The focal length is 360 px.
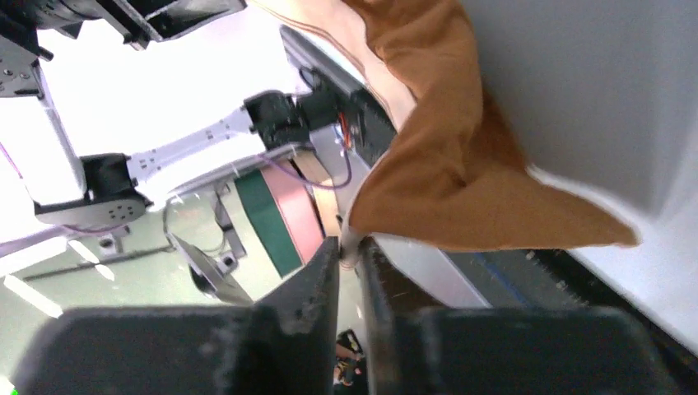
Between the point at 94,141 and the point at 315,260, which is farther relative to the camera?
the point at 94,141

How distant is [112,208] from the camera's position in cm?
49.4

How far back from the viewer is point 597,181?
212 mm

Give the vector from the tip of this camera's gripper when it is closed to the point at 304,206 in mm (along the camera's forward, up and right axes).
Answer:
(801, -2, -125)

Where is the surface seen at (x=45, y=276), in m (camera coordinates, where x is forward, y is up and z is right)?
(1.021, -0.227, -0.894)

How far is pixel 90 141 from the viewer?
29.97 inches

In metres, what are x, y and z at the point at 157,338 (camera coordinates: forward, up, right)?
(0.033, -0.013, -0.018)

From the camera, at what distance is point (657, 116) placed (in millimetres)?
168

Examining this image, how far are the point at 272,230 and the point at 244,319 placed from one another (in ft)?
3.08

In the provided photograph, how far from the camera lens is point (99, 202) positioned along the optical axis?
0.48 meters

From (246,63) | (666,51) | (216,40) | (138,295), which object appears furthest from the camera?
(138,295)

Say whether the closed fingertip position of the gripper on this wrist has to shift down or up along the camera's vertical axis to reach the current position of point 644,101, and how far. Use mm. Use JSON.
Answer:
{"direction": "up", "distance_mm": 65}

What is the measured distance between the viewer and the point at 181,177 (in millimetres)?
531

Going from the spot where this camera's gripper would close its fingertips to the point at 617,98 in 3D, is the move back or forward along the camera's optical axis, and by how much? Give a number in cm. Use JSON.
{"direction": "forward", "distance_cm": 3.2}

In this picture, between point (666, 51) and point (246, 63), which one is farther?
point (246, 63)

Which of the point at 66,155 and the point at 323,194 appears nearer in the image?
the point at 66,155

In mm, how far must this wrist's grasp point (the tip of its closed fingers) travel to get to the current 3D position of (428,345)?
109

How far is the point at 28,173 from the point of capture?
1.334ft

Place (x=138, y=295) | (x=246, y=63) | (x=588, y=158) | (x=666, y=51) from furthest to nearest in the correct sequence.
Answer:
1. (x=138, y=295)
2. (x=246, y=63)
3. (x=588, y=158)
4. (x=666, y=51)

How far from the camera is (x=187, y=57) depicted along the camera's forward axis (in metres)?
0.75

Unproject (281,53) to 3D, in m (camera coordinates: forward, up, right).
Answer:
(0.837, 0.347, -0.168)

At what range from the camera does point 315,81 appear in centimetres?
65.2

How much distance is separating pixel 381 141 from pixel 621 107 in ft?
1.10

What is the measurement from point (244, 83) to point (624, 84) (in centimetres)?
80.3

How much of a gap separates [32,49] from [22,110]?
7.7 cm

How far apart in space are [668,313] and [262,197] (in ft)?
2.70

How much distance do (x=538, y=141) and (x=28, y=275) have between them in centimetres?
129.6
